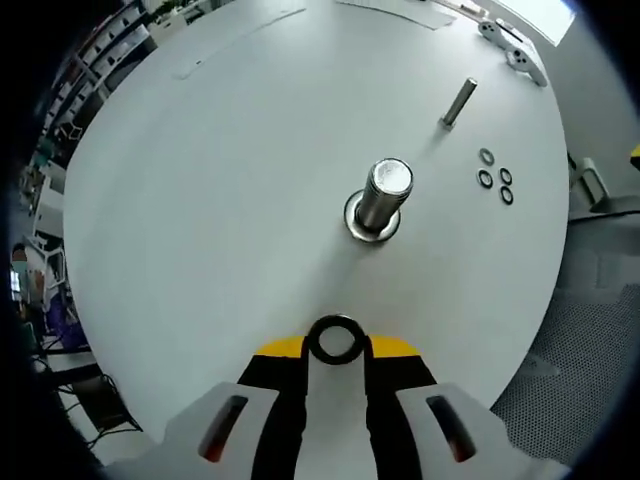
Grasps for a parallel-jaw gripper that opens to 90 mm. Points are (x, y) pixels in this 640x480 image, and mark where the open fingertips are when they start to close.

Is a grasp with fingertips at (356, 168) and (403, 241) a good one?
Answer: Yes

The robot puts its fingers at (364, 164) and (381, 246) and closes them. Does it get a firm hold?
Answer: Yes

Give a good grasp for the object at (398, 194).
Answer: [[344, 186], [411, 222]]

